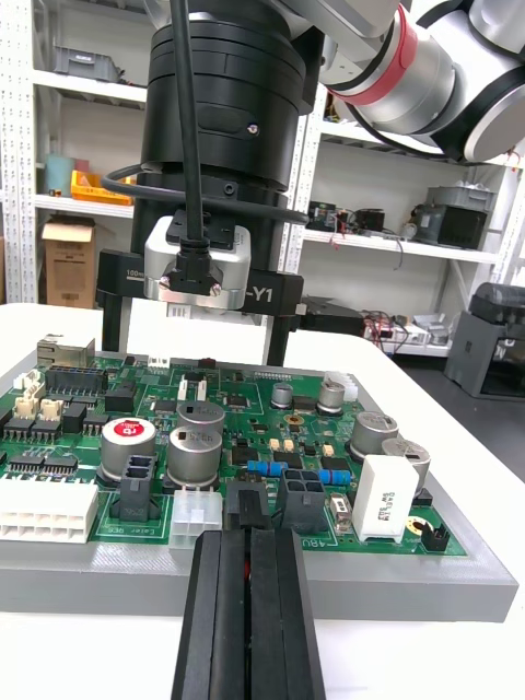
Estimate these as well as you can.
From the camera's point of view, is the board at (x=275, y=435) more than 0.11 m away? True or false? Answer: true
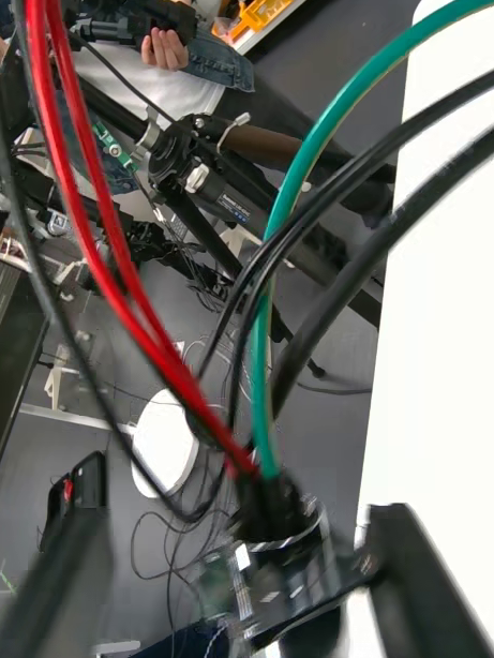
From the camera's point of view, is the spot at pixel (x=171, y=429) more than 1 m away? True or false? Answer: true
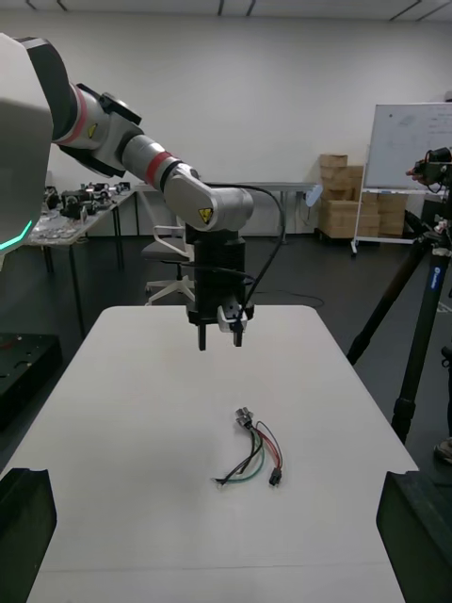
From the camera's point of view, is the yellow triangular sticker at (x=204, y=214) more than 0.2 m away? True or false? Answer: true
